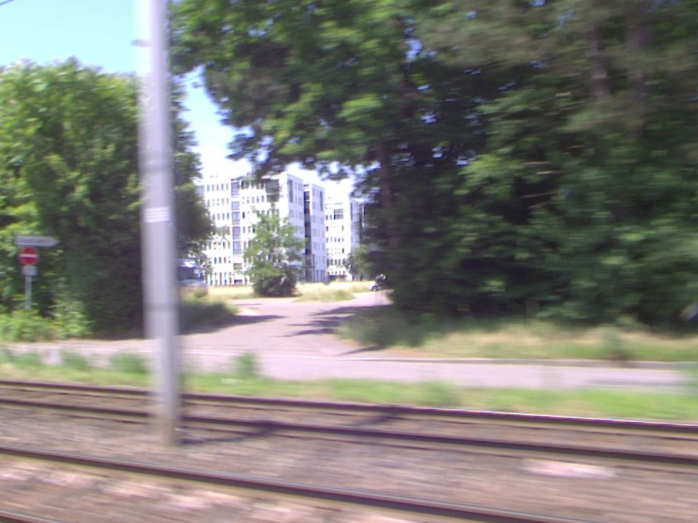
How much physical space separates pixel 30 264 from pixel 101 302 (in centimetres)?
261

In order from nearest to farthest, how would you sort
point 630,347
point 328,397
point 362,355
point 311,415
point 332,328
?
point 311,415 < point 328,397 < point 630,347 < point 362,355 < point 332,328

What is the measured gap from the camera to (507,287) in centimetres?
1969

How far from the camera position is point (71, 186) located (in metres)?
23.6

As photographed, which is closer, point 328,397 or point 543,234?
point 328,397

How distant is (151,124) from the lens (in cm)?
723

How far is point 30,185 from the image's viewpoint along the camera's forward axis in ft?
84.5

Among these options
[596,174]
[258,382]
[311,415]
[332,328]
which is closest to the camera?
[311,415]

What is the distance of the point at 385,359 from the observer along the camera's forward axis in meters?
17.2

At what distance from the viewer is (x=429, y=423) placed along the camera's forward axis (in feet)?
28.1

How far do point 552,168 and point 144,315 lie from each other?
49.0ft

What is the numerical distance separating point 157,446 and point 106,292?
18555 mm

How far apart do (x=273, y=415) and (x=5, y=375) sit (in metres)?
6.92

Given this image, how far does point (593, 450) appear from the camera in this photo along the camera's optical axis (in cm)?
722

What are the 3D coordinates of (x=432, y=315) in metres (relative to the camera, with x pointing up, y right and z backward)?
(-1.48, 2.32, -21.51)

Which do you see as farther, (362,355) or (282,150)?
(282,150)

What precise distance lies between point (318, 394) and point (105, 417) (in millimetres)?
2978

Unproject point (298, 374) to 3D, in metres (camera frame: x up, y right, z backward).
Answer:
(-1.99, -0.93, -13.72)

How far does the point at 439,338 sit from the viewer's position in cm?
1807

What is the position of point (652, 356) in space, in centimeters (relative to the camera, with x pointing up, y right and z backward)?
(-175, 572, -1483)

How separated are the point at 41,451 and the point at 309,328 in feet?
58.7

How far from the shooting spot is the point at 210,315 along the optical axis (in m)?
30.0

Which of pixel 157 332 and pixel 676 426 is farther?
pixel 676 426
